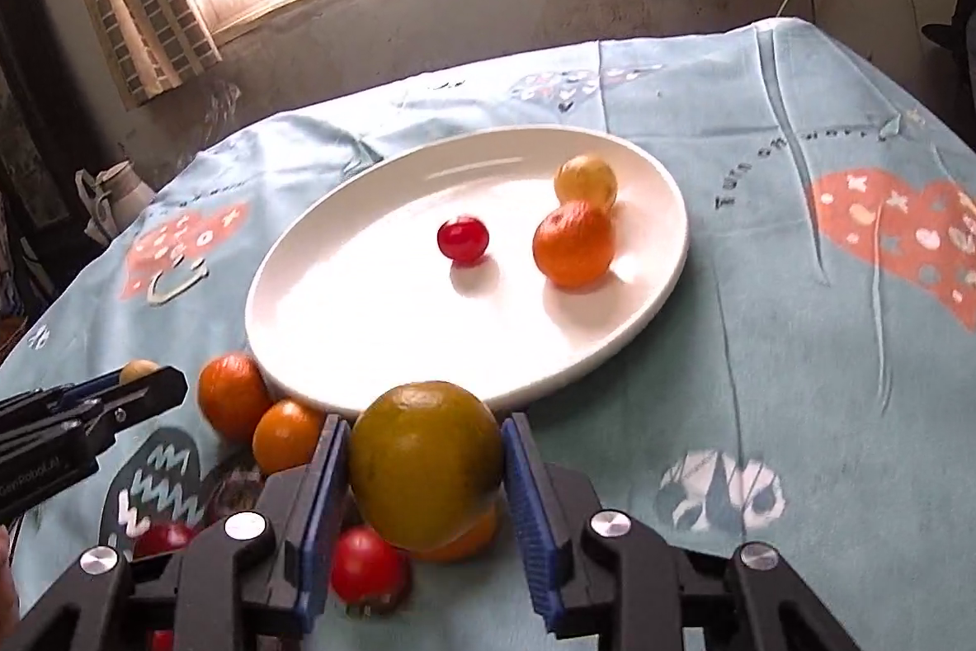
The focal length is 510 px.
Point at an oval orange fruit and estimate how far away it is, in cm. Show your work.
Position in the image: (576, 237)
Endpoints: (555, 284), (594, 206)
Size in the image = sqrt((594 - 555)^2 + (284 - 206)^2) = 87 px
True size ≈ 4.3 cm
Depth = focal length * true size / size in the image = 510 * 4.3 / 87 = 25.2 cm
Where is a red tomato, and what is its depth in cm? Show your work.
Position in the image: (461, 237)
Endpoints: (437, 240), (488, 240)
Size in the image = 488 - 437 = 51 px
True size ≈ 2.9 cm
Depth = focal length * true size / size in the image = 510 * 2.9 / 51 = 29.0 cm
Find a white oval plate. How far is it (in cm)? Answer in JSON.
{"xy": [355, 308], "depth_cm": 30.4}
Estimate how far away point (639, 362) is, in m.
0.209
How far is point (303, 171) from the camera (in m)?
0.484
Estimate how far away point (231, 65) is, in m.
1.154
